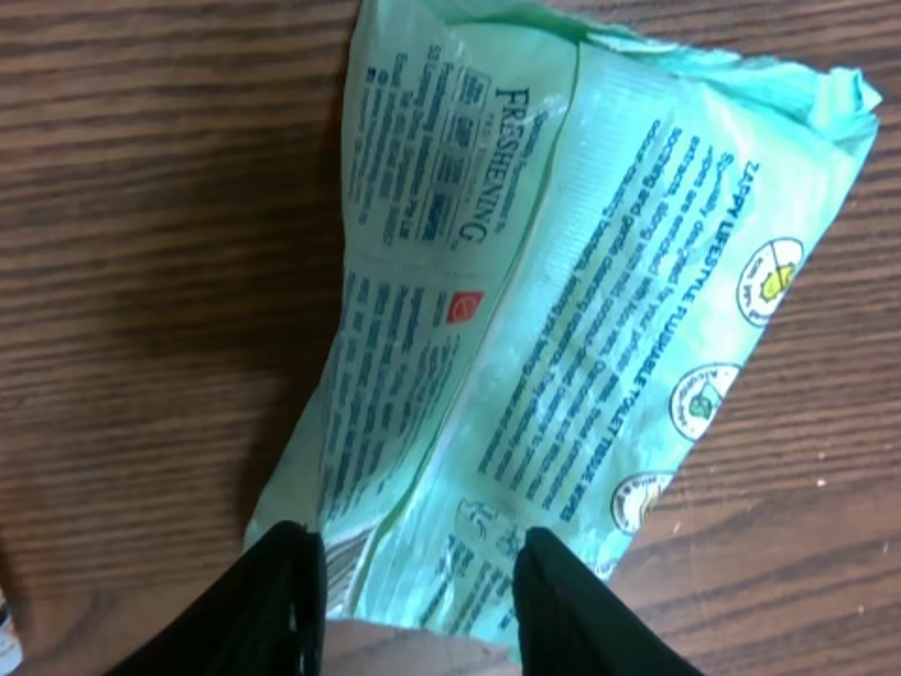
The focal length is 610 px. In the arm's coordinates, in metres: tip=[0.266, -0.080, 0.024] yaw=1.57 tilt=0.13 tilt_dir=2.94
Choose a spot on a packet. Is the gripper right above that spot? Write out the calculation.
Packet: at (597, 171)
Going straight down, the gripper lands at: (408, 517)
Offset right in the picture ≈ 0.025 m
Offset up in the picture ≈ 0.058 m
Picture right, in the arm's axes = (cos(yaw), sin(yaw)) = (cos(1.57), sin(1.57)) = (0.001, 1.000)
Picture up, in the arm's axes = (-sin(yaw), cos(yaw)) = (-1.000, 0.001)
Move = offset right × picture right + offset up × picture up = 0.025 × (0.001, 1.000) + 0.058 × (-1.000, 0.001) = (-0.058, 0.025) m
Target = tip + move = (0.266, -0.080) + (-0.058, 0.025) = (0.208, -0.055) m
Length of the move = √((-0.058)² + 0.025²) = 0.063 m
Lined up (within 0.02 m)? 0.063 ≥ 0.02, so no
